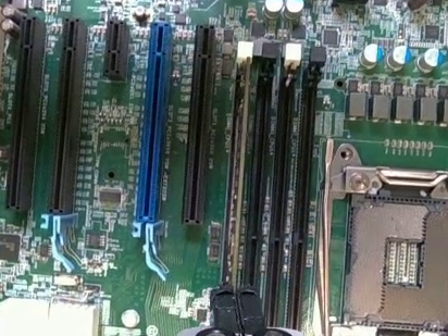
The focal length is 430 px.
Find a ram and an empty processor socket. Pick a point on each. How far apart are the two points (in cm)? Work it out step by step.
Ram: pixel (235, 166), depth ~ 19.5 cm
Empty processor socket: pixel (401, 253), depth ~ 19.0 cm
Offset in the image plane ~ 8.4 cm
Depth offset = 19.5 - 19.0 = 0.5 cm
Distance = sqrt(offset in the image plane**2 + depth offset**2) = sqrt(8.4**2 + 0.5**2) = 8.4 cm
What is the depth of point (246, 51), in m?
0.18
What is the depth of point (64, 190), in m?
0.19
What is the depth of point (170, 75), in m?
0.20
